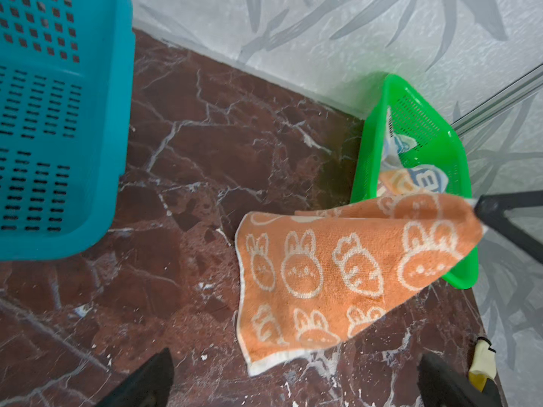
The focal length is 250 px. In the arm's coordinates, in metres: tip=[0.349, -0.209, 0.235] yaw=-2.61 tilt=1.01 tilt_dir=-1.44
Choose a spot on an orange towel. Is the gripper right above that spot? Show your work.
Orange towel: pixel (334, 265)
Spot straight below the gripper: (181, 356)
Error right in the image: about 0.098 m
Error up in the image: about 0.071 m
Image right, in the arm's axes = (cos(yaw), sin(yaw)) = (cos(-2.61), sin(-2.61)) = (-0.862, -0.507)
Image up, in the arm's axes = (-sin(yaw), cos(yaw)) = (0.507, -0.862)
Move = error right * image right + error up * image up = 0.098 * (-0.862, -0.507) + 0.071 * (0.507, -0.862) = (-0.048, -0.111) m
Target = tip + move = (0.349, -0.209) + (-0.048, -0.111) = (0.301, -0.320) m
Length of the move = sqrt((-0.048)^2 + (-0.111)^2) = 0.121 m
Lined up (within 0.02 m)? 0.121 >= 0.02, so no
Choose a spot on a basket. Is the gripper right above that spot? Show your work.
Basket: pixel (33, 61)
Spot straight below the gripper: (181, 356)
Error right in the image: about -0.199 m
Error up in the image: about 0.274 m
Image right, in the arm's axes = (cos(yaw), sin(yaw)) = (cos(-2.61), sin(-2.61)) = (-0.862, -0.507)
Image up, in the arm's axes = (-sin(yaw), cos(yaw)) = (0.507, -0.862)
Move = error right * image right + error up * image up = -0.199 * (-0.862, -0.507) + 0.274 * (0.507, -0.862) = (0.310, -0.135) m
Target = tip + move = (0.349, -0.209) + (0.310, -0.135) = (0.659, -0.344) m
Length of the move = sqrt(0.310^2 + (-0.135)^2) = 0.338 m
Lined up (within 0.02 m)? 0.338 >= 0.02, so no
